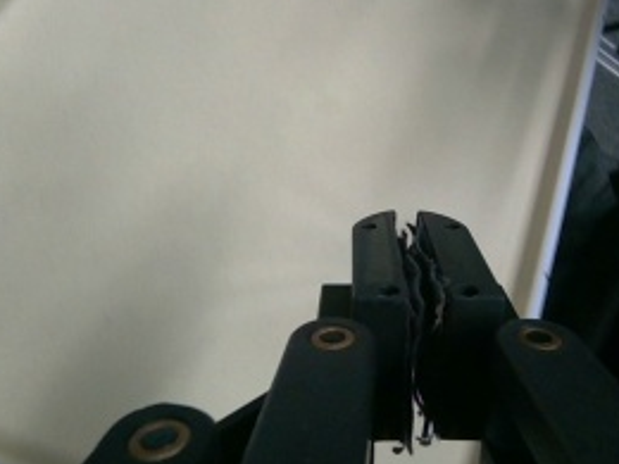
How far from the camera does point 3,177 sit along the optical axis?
7.98 inches

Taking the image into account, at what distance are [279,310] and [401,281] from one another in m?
0.136

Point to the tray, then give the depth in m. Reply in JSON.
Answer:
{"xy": [148, 193], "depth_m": 0.216}

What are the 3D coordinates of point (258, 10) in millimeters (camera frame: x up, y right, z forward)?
(108, -24, 257)

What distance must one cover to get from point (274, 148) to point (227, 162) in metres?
0.023

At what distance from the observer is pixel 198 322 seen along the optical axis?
0.676ft

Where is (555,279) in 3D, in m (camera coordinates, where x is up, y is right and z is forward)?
(-0.027, 0.137, 0.276)

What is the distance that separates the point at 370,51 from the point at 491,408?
0.228 meters

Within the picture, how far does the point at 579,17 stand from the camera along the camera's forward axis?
323mm

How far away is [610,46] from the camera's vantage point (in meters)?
1.308

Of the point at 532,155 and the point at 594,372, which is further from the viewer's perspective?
the point at 532,155

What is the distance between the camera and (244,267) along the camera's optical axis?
218 mm

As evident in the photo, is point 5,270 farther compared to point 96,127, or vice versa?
point 96,127

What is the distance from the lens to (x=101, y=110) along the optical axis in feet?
0.723

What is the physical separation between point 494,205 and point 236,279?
138mm

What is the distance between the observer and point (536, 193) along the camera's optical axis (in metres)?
0.272

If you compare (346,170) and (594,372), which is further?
(346,170)

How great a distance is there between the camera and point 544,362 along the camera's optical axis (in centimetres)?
6.5
